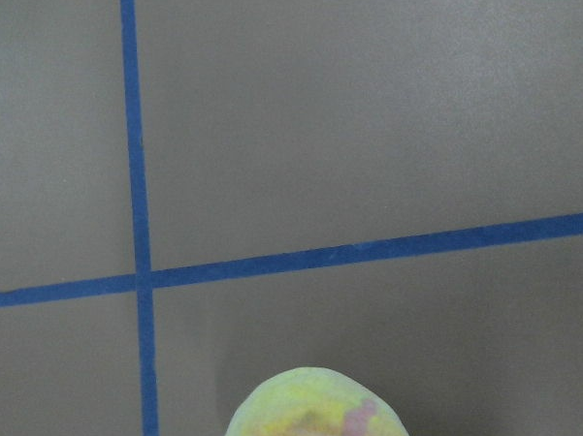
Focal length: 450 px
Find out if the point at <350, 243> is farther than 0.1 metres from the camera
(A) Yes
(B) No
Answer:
A
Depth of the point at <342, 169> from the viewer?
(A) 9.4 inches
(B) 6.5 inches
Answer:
A
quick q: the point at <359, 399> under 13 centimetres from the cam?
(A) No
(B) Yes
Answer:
A
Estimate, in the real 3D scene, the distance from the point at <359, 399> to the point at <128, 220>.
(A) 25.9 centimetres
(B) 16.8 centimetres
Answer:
B
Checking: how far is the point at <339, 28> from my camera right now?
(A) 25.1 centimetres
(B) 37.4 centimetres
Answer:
A
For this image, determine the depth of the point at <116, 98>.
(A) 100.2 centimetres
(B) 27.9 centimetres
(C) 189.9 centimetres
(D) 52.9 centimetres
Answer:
B
